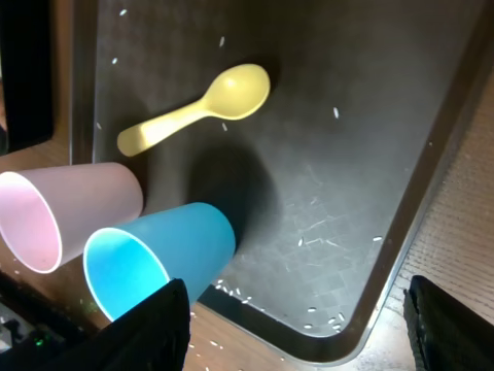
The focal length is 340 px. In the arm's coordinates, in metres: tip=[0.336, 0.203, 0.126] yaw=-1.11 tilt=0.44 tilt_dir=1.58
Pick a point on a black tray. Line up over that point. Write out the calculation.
Black tray: pixel (316, 178)
Where the gripper would land: (373, 192)
Gap right in the picture: about -0.038 m
Gap up in the picture: about 0.006 m
Picture right, in the arm's axes = (cos(yaw), sin(yaw)) = (cos(-1.11), sin(-1.11)) = (0.445, -0.896)
Picture up, in the arm's axes = (-sin(yaw), cos(yaw)) = (0.896, 0.445)
Move = gap right * picture right + gap up * picture up = -0.038 * (0.445, -0.896) + 0.006 * (0.896, 0.445) = (-0.012, 0.037) m
New position = tip + move = (0.336, 0.203) + (-0.012, 0.037) = (0.324, 0.240) m
Distance to move = sqrt((-0.012)^2 + 0.037^2) = 0.039 m
Lined up already (within 0.02 m)? 0.039 >= 0.02, so no
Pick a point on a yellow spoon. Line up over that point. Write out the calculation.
Yellow spoon: pixel (234, 98)
Where the gripper would land: (373, 192)
Gap right in the picture: about -0.096 m
Gap up in the picture: about 0.059 m
Picture right, in the arm's axes = (cos(yaw), sin(yaw)) = (cos(-1.11), sin(-1.11)) = (0.445, -0.896)
Picture up, in the arm's axes = (-sin(yaw), cos(yaw)) = (0.896, 0.445)
Move = gap right * picture right + gap up * picture up = -0.096 * (0.445, -0.896) + 0.059 * (0.896, 0.445) = (0.010, 0.112) m
New position = tip + move = (0.336, 0.203) + (0.010, 0.112) = (0.346, 0.315) m
Distance to move = sqrt(0.010^2 + 0.112^2) = 0.112 m
Lined up already (within 0.02 m)? 0.112 >= 0.02, so no
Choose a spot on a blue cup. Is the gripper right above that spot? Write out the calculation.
Blue cup: pixel (172, 245)
Where the gripper would land: (373, 192)
Gap right in the picture: about -0.110 m
Gap up in the picture: about -0.030 m
Picture right, in the arm's axes = (cos(yaw), sin(yaw)) = (cos(-1.11), sin(-1.11)) = (0.445, -0.896)
Picture up, in the arm's axes = (-sin(yaw), cos(yaw)) = (0.896, 0.445)
Move = gap right * picture right + gap up * picture up = -0.110 * (0.445, -0.896) + (-0.030) * (0.896, 0.445) = (-0.076, 0.085) m
New position = tip + move = (0.336, 0.203) + (-0.076, 0.085) = (0.260, 0.288) m
Distance to move = sqrt((-0.076)^2 + 0.085^2) = 0.114 m
Lined up (within 0.02 m)? 0.114 >= 0.02, so no
